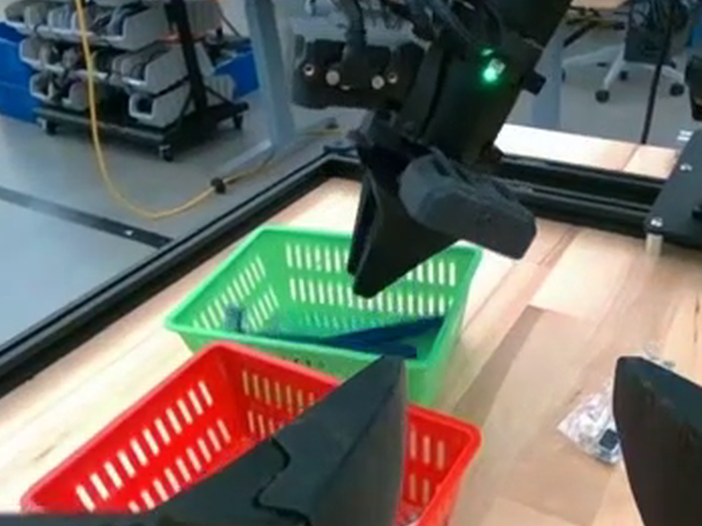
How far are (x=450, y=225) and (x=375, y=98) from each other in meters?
0.070

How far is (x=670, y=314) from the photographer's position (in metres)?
0.400

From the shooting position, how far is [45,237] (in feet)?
8.312

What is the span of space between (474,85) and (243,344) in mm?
171

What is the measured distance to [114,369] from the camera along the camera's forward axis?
1.415ft

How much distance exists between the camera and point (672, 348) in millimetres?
374

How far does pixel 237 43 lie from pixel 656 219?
322.6 cm

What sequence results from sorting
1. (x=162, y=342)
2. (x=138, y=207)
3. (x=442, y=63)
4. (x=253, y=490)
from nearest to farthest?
(x=253, y=490) → (x=442, y=63) → (x=162, y=342) → (x=138, y=207)

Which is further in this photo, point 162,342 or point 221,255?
point 221,255

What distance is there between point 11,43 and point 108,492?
3564mm

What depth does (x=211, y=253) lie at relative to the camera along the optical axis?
1.755 ft

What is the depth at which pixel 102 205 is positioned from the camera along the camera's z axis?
8.921ft

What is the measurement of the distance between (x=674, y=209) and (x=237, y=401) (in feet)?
1.127

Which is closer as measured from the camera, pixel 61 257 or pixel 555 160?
pixel 555 160

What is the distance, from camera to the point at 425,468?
29.1cm

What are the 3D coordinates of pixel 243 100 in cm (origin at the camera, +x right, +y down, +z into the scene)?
(-51.2, -80.2, 337.0)

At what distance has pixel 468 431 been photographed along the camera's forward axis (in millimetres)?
267

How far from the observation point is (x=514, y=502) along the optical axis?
0.300m

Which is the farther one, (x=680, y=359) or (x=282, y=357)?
(x=680, y=359)

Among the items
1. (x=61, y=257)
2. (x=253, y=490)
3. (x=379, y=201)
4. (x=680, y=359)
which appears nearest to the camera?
(x=253, y=490)

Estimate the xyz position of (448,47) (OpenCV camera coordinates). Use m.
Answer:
(0.041, -0.090, 0.273)

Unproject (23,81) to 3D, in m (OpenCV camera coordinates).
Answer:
(-1.562, -0.875, 3.460)

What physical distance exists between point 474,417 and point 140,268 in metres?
0.277
